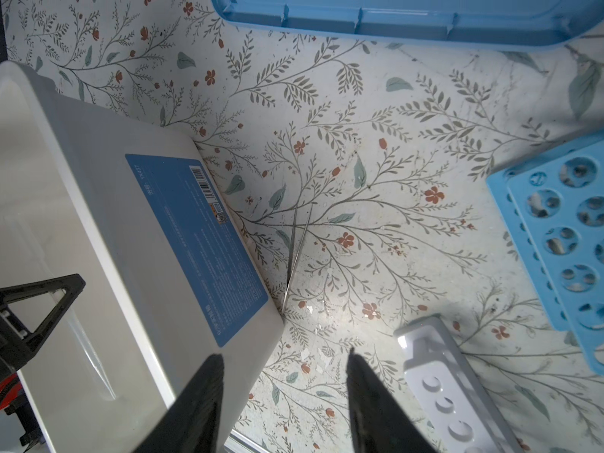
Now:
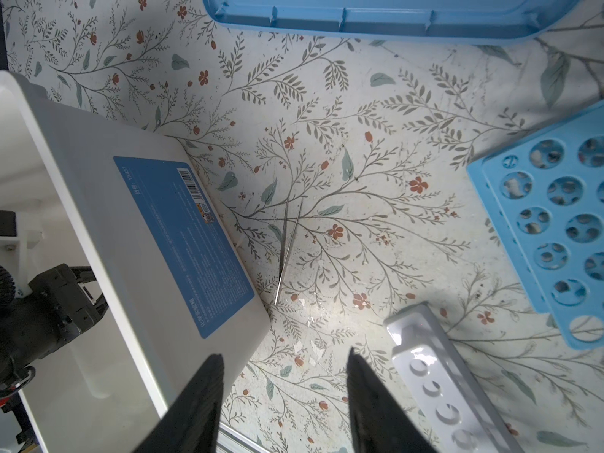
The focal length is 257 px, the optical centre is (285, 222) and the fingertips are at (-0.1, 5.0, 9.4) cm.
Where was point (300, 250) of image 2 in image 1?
[309, 257]
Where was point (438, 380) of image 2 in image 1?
[451, 397]
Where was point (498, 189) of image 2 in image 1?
[523, 205]
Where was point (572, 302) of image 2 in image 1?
[598, 326]
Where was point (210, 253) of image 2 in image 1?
[224, 256]
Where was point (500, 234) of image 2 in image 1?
[519, 249]
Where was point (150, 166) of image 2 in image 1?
[163, 164]
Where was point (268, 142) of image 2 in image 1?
[277, 146]
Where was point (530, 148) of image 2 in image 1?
[560, 165]
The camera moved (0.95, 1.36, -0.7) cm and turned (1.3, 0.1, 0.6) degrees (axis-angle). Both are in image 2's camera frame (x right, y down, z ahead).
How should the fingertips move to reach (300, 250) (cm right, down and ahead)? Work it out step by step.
Same point in image 1: (309, 257)
Lens distortion: small
With the camera's turn undone = (309, 257) rotated by (-1.3, -0.1, -0.6) degrees = (309, 263)
Disparity in y = 263 − 250 = 13 px
Pixels from centre = 263 − 222 = 41 px
Depth = (focal length × move down − pixels from centre × move ahead) ÷ disparity = (257 × 1.36 − 41 × (-0.7)) ÷ 13 = (349.52 − (-28.7)) ÷ 13 = 378.22 ÷ 13 = 29.1 cm
Right of the camera ≈ 1.7 cm
Down from the camera ≈ 3.0 cm
Offset = (right, down, depth) − fingertips = (1.7, 3.0, 29.1) − (-0.1, 5.0, 9.4) = (1.8, -2.0, 19.7) cm
Would closing now pinch that exact spot? no
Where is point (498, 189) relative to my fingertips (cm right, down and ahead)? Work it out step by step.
Same point in image 1: (523, 205)
Lens distortion: small
With the camera's turn undone = (523, 205) rotated by (-1.3, -0.1, -0.6) degrees = (522, 208)
Disparity in x = 522 − 498 = 24 px
Pixels from centre = 522 − 285 = 237 px
Depth = (focal length × move right − pixels from centre × move ahead) ÷ disparity = (257 × 0.95 − 237 × (-0.7)) ÷ 24 = (244.15 − (-165.9)) ÷ 24 = 410.05 ÷ 24 = 17.1 cm
Right of the camera ≈ 14.3 cm
Down from the camera ≈ -2.0 cm
Offset = (right, down, depth) − fingertips = (14.3, -2.0, 17.1) − (-0.1, 5.0, 9.4) = (14.4, -7.0, 7.7) cm
Would closing now pinch that exact spot? no
